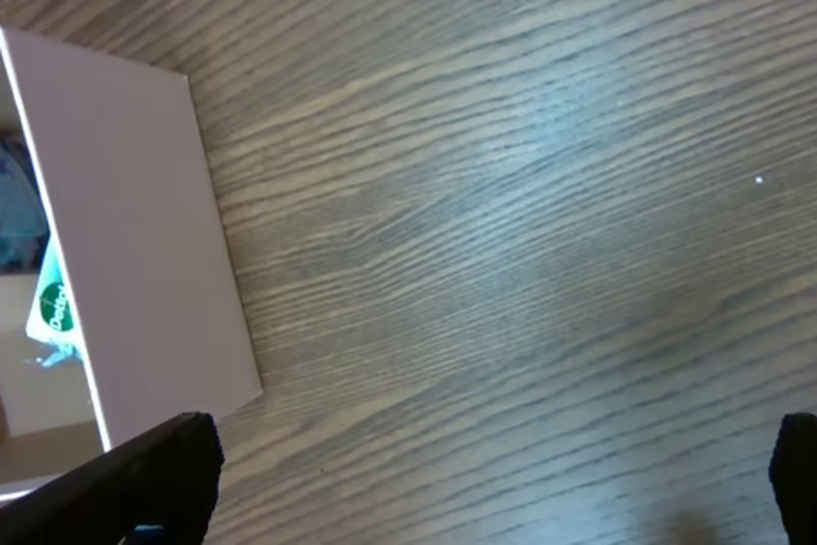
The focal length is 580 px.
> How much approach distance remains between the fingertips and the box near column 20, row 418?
In the gripper's forward direction, the gap from the tips to the box near column 20, row 418 measures 0.21 m.
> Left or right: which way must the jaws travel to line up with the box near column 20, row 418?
For alignment with the box near column 20, row 418, the direction of travel is left.
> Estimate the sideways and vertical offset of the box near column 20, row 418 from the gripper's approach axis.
In the gripper's frame, pointing the fingers straight at the box near column 20, row 418 calls for a shift of 0.30 m left and 0.19 m down.
